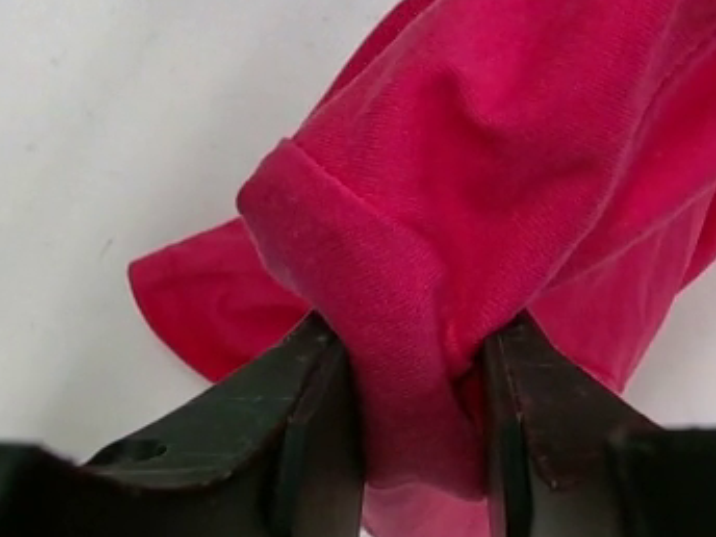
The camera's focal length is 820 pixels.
Question: How far is the t-shirt at <617, 94> from the end of the gripper fingers? Answer in centimeters. Tell me briefly.
Answer: 5.4 centimetres in a straight line.

